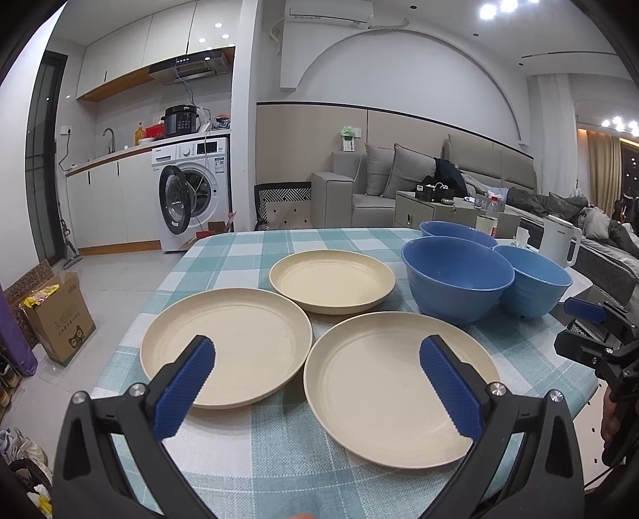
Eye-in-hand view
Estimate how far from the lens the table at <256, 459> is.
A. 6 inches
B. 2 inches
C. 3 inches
A. 6 inches
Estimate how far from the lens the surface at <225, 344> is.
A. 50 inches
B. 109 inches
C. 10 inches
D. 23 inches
C. 10 inches
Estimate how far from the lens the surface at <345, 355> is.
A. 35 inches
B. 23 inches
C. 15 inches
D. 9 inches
D. 9 inches
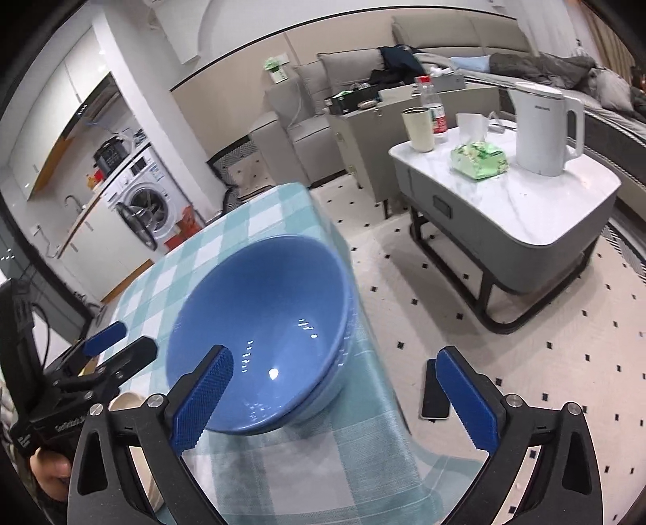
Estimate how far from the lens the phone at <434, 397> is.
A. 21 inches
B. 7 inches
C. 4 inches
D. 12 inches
A. 21 inches
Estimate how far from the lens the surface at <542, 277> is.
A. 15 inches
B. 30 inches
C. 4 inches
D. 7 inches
A. 15 inches
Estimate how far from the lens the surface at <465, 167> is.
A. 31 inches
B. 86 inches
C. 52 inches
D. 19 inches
D. 19 inches
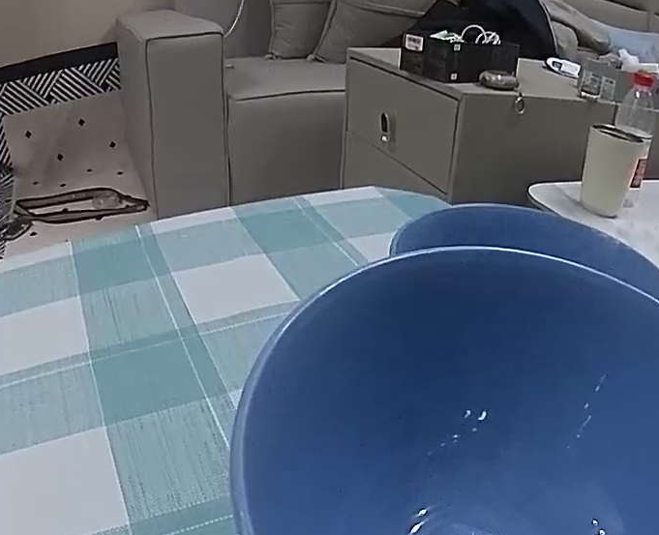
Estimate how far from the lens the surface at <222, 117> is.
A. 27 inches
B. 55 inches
B. 55 inches
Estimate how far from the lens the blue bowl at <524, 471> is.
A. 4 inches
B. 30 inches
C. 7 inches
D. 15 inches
C. 7 inches
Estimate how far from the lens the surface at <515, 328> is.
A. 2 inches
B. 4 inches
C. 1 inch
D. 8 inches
D. 8 inches
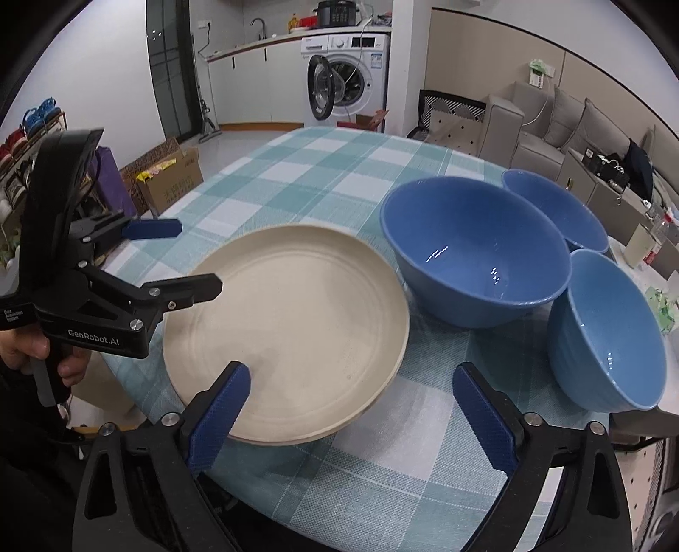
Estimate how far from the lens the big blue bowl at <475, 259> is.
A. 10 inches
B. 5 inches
A. 10 inches
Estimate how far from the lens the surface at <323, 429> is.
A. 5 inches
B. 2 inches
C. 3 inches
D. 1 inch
A. 5 inches
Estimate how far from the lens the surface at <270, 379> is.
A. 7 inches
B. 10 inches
A. 7 inches
